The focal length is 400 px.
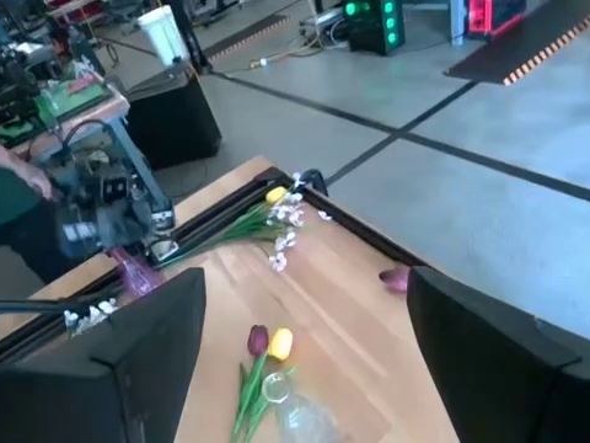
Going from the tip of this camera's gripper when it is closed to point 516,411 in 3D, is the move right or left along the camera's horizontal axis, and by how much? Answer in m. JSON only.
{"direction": "right", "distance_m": 0.034}

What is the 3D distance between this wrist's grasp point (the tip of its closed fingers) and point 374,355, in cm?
51.2

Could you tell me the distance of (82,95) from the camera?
1.965 metres

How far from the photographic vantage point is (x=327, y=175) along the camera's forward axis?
2366mm

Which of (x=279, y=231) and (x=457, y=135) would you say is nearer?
(x=279, y=231)

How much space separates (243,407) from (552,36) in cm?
328.0

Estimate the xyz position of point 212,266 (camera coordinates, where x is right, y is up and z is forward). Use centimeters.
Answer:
(-17.0, -9.1, 80.7)

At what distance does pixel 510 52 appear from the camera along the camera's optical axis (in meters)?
2.802

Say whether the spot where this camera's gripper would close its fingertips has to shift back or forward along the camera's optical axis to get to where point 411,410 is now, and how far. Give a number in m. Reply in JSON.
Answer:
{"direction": "forward", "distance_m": 0.403}

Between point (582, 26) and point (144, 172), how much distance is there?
305.0cm

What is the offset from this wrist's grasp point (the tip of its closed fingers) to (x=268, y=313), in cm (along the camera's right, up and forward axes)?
(-4.9, -13.9, 57.1)

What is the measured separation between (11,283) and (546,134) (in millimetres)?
3192

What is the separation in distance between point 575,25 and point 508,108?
1.089 meters

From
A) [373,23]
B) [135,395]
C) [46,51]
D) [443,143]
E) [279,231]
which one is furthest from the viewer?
[373,23]

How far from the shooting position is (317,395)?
1.827ft

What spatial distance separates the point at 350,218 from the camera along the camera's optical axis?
778 mm

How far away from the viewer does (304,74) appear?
3.562 m

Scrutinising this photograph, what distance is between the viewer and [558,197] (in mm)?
1801

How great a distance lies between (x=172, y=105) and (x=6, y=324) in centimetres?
212.3

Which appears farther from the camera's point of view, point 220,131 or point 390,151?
point 220,131

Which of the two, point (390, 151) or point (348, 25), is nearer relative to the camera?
point (390, 151)

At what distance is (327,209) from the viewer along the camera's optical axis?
2.695ft

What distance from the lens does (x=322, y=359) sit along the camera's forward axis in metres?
0.593

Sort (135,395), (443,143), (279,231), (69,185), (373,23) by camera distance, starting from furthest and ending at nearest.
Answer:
(373,23) → (443,143) → (279,231) → (69,185) → (135,395)

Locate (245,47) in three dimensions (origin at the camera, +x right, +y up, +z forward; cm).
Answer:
(-58.3, 203.2, 458.7)

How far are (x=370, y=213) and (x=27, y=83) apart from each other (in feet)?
6.089

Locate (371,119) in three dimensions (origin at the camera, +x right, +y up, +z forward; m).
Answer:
(0.509, 0.678, 2.689)
